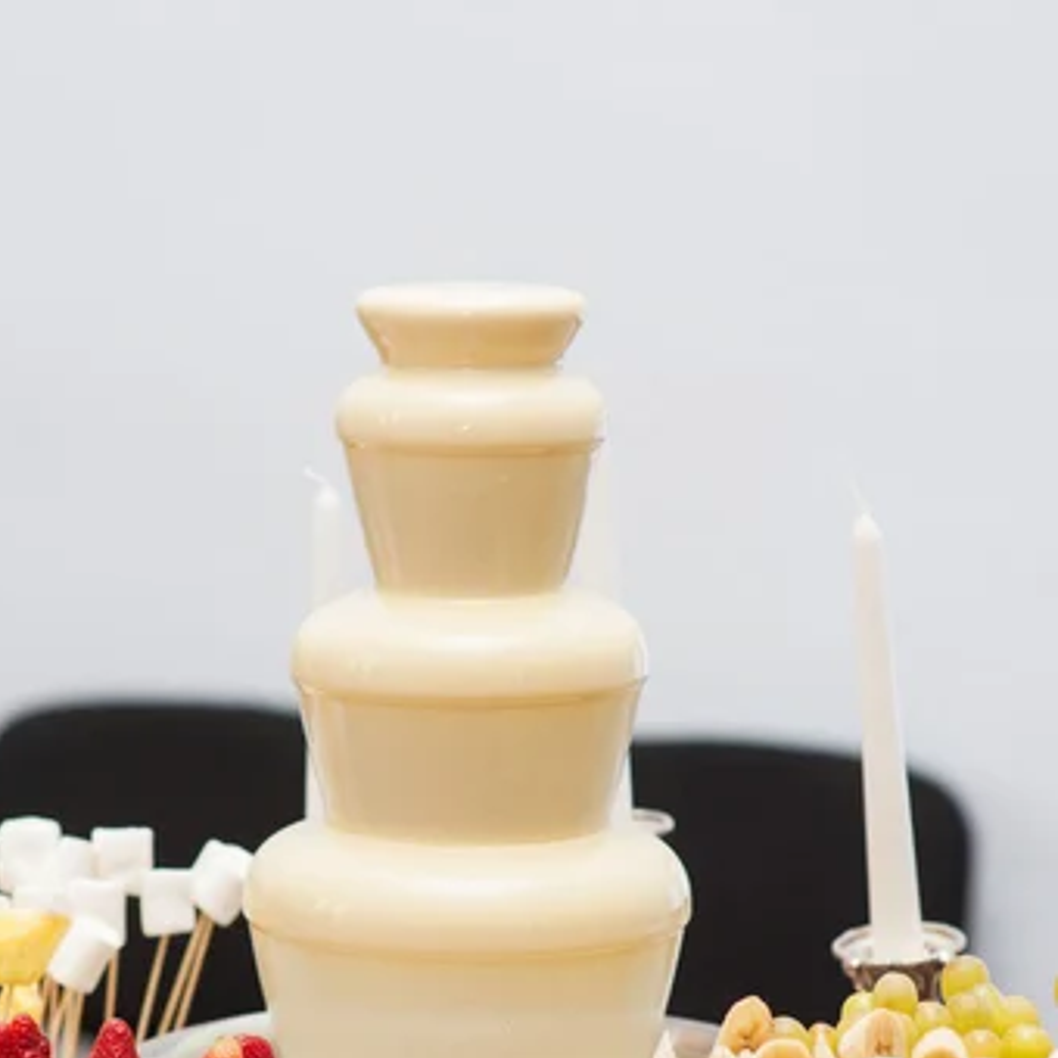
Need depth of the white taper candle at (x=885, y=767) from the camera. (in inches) 86.5 in
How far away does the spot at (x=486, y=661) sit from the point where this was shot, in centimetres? 212.3 cm
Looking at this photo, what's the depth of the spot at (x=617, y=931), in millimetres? 2140 mm
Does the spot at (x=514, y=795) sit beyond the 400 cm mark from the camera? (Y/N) N
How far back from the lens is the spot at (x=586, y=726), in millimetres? 2156 mm
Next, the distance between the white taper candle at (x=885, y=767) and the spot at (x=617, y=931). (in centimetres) 16.8 cm
